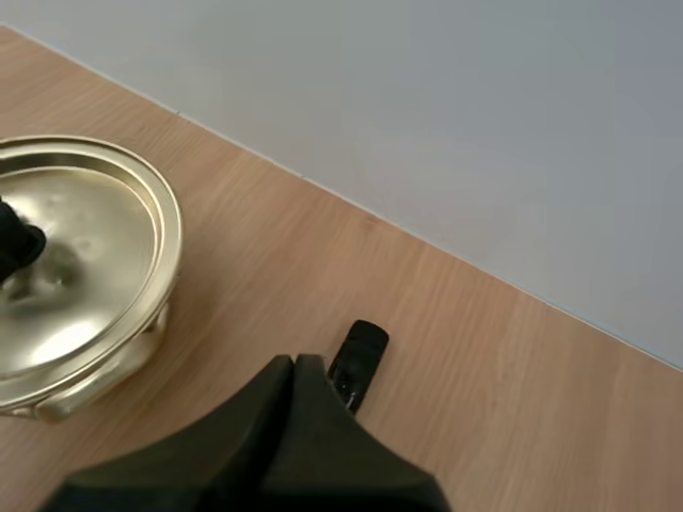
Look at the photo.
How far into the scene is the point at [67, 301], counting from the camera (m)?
0.211 metres.

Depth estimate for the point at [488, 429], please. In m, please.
0.269 metres, roughly.

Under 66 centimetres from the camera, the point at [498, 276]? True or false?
True

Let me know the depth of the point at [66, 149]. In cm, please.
It's roughly 25.2 centimetres from the lens.

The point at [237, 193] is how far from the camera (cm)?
The point at [237, 193] sits about 34.7 centimetres away.

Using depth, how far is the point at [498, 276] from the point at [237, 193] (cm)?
Best guess: 22.5 centimetres.

